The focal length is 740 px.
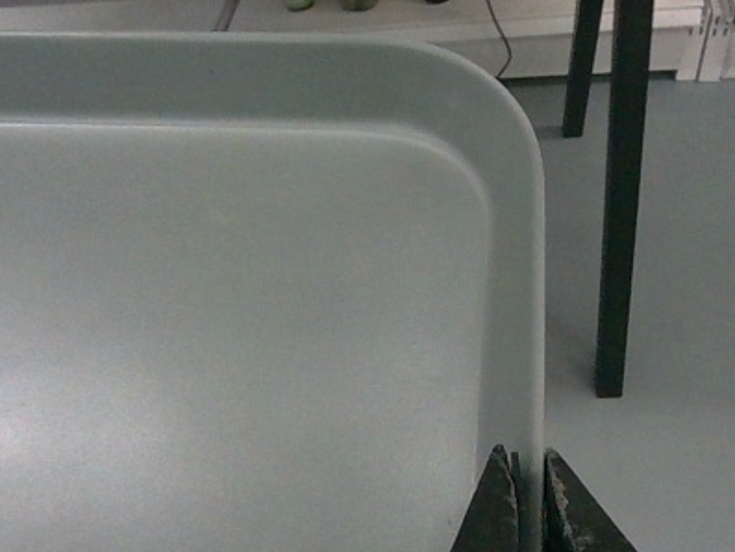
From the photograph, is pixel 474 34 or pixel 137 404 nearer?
pixel 137 404

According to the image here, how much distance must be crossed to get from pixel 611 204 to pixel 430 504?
32.34 inches

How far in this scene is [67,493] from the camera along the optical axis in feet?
0.370

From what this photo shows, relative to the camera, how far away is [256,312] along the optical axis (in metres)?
0.127

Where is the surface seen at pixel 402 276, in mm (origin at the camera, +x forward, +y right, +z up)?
(128, 6, 0)

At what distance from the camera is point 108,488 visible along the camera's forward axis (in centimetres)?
11.3

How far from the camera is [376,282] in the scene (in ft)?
0.421

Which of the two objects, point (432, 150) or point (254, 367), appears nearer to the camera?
point (254, 367)

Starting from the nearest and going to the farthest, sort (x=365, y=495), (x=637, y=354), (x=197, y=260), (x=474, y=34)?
1. (x=365, y=495)
2. (x=197, y=260)
3. (x=637, y=354)
4. (x=474, y=34)

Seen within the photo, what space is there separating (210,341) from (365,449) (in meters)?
0.033

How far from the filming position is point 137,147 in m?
0.153

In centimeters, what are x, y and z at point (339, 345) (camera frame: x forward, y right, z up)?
(12.2, -0.4, -1.1)

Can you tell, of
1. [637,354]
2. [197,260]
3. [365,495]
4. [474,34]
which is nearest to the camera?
[365,495]

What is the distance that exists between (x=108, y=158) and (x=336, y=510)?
8.6 centimetres

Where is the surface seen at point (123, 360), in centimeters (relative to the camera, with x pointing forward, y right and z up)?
(12.4, -3.9, -1.4)

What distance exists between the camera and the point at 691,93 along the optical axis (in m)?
1.422

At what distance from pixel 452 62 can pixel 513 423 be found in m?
0.070

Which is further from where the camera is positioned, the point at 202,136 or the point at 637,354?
the point at 637,354

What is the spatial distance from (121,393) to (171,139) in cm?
5.6

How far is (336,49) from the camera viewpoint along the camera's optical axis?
0.139m

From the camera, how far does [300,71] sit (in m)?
0.143

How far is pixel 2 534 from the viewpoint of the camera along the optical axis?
11.1 cm
